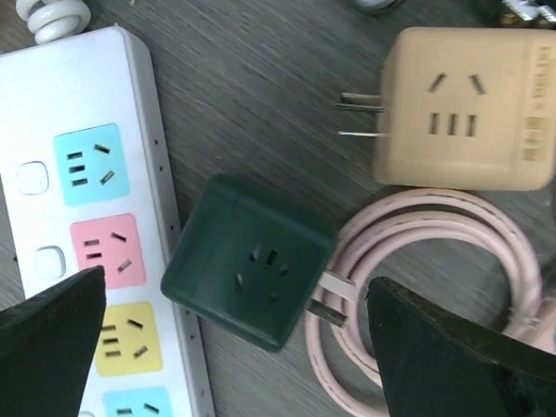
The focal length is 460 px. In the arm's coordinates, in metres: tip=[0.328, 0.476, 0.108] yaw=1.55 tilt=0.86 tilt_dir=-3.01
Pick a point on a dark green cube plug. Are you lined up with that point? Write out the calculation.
Dark green cube plug: pixel (245, 268)
Spot straight below the gripper: (249, 272)
Error right in the picture ≈ -0.001 m
Error up in the picture ≈ 0.002 m
Picture right, in the arm's axes = (cos(yaw), sin(yaw)) = (cos(1.55), sin(1.55)) = (0.021, 1.000)
Picture up, in the arm's axes = (-sin(yaw), cos(yaw)) = (-1.000, 0.021)
Move = error right × picture right + error up × picture up = -0.001 × (0.021, 1.000) + 0.002 × (-1.000, 0.021) = (-0.002, -0.001) m
Goal = tip + move = (0.328, 0.476) + (-0.002, -0.001) = (0.326, 0.475) m
Distance to move = √((-0.002)² + (-0.001)²) = 0.002 m
Lined up (within 0.02 m)? 0.002 < 0.02, so yes
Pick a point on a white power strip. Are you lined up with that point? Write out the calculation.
White power strip: pixel (69, 89)
Spot straight below the gripper: (249, 272)
Error right in the picture ≈ -0.088 m
Error up in the picture ≈ 0.080 m
Picture right, in the arm's axes = (cos(yaw), sin(yaw)) = (cos(1.55), sin(1.55)) = (0.021, 1.000)
Picture up, in the arm's axes = (-sin(yaw), cos(yaw)) = (-1.000, 0.021)
Move = error right × picture right + error up × picture up = -0.088 × (0.021, 1.000) + 0.080 × (-1.000, 0.021) = (-0.082, -0.086) m
Goal = tip + move = (0.328, 0.476) + (-0.082, -0.086) = (0.246, 0.390) m
Distance to move = √((-0.082)² + (-0.086)²) = 0.119 m
Lined up (within 0.02 m)? 0.119 ≥ 0.02, so no
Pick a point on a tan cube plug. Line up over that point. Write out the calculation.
Tan cube plug: pixel (475, 80)
Spot straight below the gripper: (249, 272)
Error right in the picture ≈ 0.081 m
Error up in the picture ≈ 0.071 m
Picture right, in the arm's axes = (cos(yaw), sin(yaw)) = (cos(1.55), sin(1.55)) = (0.021, 1.000)
Picture up, in the arm's axes = (-sin(yaw), cos(yaw)) = (-1.000, 0.021)
Move = error right × picture right + error up × picture up = 0.081 × (0.021, 1.000) + 0.071 × (-1.000, 0.021) = (-0.069, 0.082) m
Goal = tip + move = (0.328, 0.476) + (-0.069, 0.082) = (0.259, 0.558) m
Distance to move = √((-0.069)² + 0.082²) = 0.107 m
Already lined up (within 0.02 m)? 0.107 ≥ 0.02, so no
